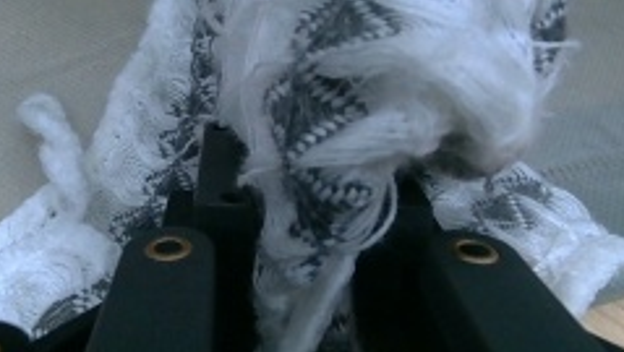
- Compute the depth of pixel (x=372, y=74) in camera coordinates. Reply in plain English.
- The depth at pixel (x=372, y=74) is 68 mm.
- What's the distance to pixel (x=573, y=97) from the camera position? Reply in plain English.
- Pixel (x=573, y=97) has a depth from the camera of 150 mm.
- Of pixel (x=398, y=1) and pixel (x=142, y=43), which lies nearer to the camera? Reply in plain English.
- Between pixel (x=398, y=1) and pixel (x=142, y=43), the one closer to the camera is pixel (x=398, y=1).
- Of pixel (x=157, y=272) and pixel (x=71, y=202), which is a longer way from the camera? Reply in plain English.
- Looking at pixel (x=157, y=272) and pixel (x=71, y=202), the one further back is pixel (x=71, y=202).
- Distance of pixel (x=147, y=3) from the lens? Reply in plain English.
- Pixel (x=147, y=3) has a depth from the camera of 135 mm.
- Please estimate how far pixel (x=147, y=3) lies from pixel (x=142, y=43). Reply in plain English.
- A string stretched from pixel (x=147, y=3) to pixel (x=142, y=43) would measure 29 mm.
